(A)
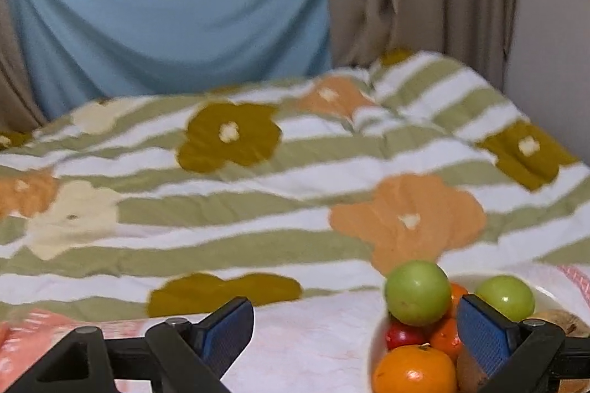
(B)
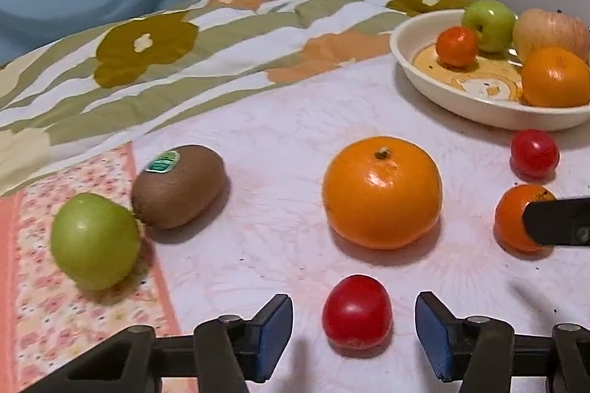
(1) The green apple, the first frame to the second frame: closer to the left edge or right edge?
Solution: left edge
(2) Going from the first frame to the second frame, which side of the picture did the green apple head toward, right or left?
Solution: left
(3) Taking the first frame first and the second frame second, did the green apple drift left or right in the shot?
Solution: left
